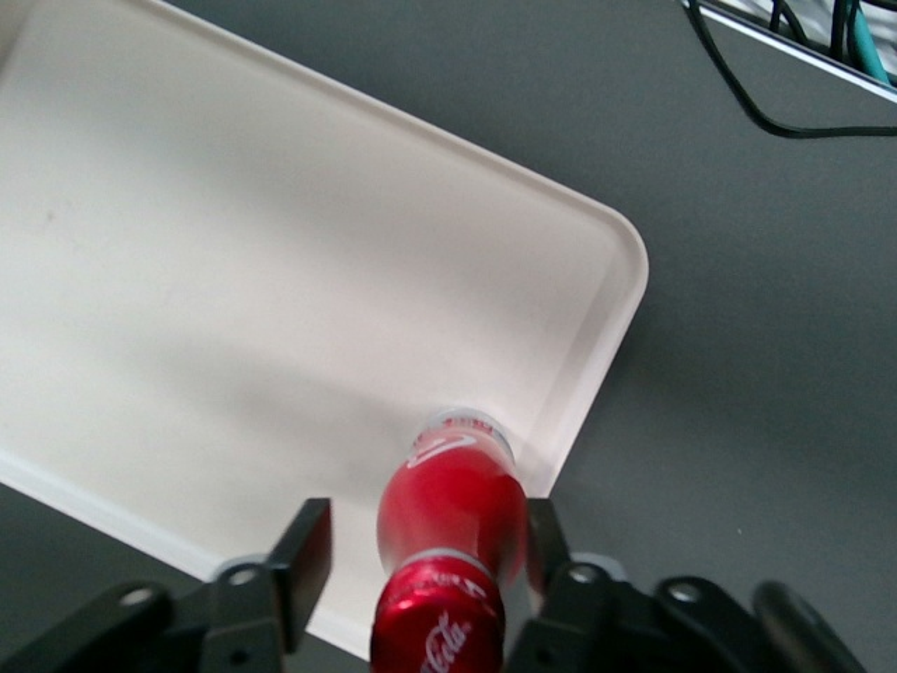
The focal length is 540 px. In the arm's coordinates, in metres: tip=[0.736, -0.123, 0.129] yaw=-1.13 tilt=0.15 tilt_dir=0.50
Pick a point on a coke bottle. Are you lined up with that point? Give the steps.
Coke bottle: at (452, 509)
Going straight down, the gripper lands at: (421, 522)
Gap right in the picture ~ 0.009 m
Gap up in the picture ~ 0.008 m
Picture right, in the arm's axes = (cos(yaw), sin(yaw)) = (cos(-1.13), sin(-1.13)) = (0.427, -0.904)
Picture up, in the arm's axes = (-sin(yaw), cos(yaw)) = (0.904, 0.427)
Move = gap right * picture right + gap up * picture up = 0.009 * (0.427, -0.904) + 0.008 * (0.904, 0.427) = (0.011, -0.005) m
Target = tip + move = (0.736, -0.123) + (0.011, -0.005) = (0.747, -0.128) m
Length of the move = sqrt(0.011**2 + (-0.005)**2) = 0.012 m
Lined up (within 0.02 m)? 0.012 < 0.02, so yes
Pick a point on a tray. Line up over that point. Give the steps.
Tray: at (212, 281)
Going straight down, the gripper lands at: (421, 522)
Gap right in the picture ~ -0.121 m
Gap up in the picture ~ 0.087 m
Picture right, in the arm's axes = (cos(yaw), sin(yaw)) = (cos(-1.13), sin(-1.13)) = (0.427, -0.904)
Picture up, in the arm's axes = (-sin(yaw), cos(yaw)) = (0.904, 0.427)
Move = gap right * picture right + gap up * picture up = -0.121 * (0.427, -0.904) + 0.087 * (0.904, 0.427) = (0.027, 0.147) m
Target = tip + move = (0.736, -0.123) + (0.027, 0.147) = (0.763, 0.024) m
Length of the move = sqrt(0.027**2 + 0.147**2) = 0.149 m
Lined up to begin with (within 0.02 m)? 0.149 >= 0.02, so no
